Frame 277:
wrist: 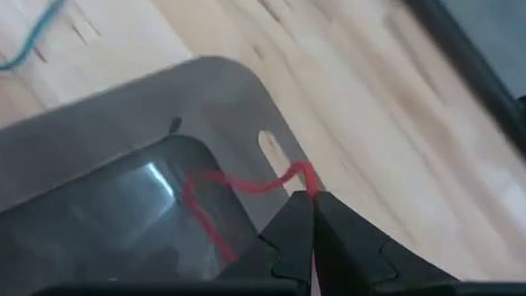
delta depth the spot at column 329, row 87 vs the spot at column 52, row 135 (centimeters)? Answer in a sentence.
Subtracting the depth of the spot at column 52, row 135 from that of the spot at column 329, row 87 gives 15.0cm.
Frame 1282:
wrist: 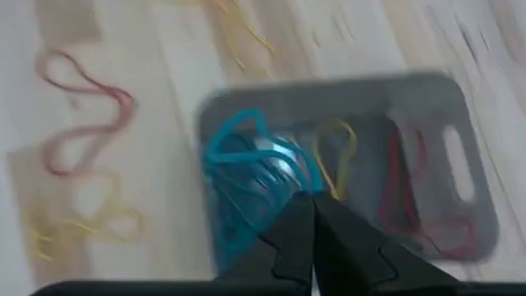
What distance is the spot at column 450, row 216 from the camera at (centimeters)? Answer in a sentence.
Looking through the camera, the spot at column 450, row 216 is about 29.2cm away.
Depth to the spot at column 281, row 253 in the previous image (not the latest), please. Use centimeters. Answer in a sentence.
The spot at column 281, row 253 in the previous image (not the latest) has a depth from the camera of 6.8cm.
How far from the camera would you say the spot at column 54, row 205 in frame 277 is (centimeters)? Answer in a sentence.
In camera coordinates, the spot at column 54, row 205 in frame 277 has a depth of 20.4cm.
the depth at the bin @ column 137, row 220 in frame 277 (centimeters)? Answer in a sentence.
The image puts the bin @ column 137, row 220 in frame 277 at a depth of 21.8cm.
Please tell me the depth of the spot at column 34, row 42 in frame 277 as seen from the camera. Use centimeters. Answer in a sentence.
Relative to the camera, the spot at column 34, row 42 in frame 277 sits at a depth of 22.8cm.
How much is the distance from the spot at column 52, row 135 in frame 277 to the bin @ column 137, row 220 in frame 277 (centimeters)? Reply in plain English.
Straight-line distance, the spot at column 52, row 135 in frame 277 to the bin @ column 137, row 220 in frame 277: 8.1cm.
